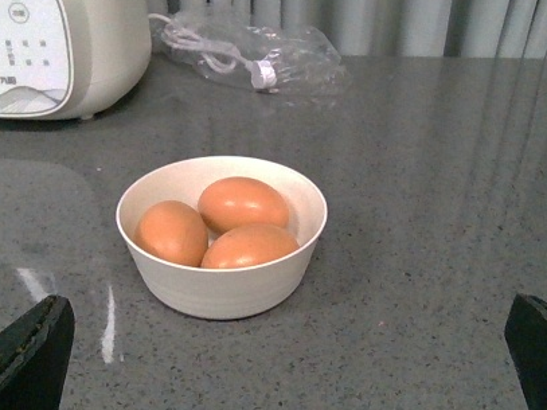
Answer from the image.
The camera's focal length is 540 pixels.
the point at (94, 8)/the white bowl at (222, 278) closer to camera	the white bowl at (222, 278)
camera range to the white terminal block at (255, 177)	no white terminal block in this image
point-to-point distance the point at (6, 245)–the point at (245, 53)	38.4 centimetres
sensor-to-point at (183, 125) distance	51.4 centimetres
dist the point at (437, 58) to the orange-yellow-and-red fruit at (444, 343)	not in frame
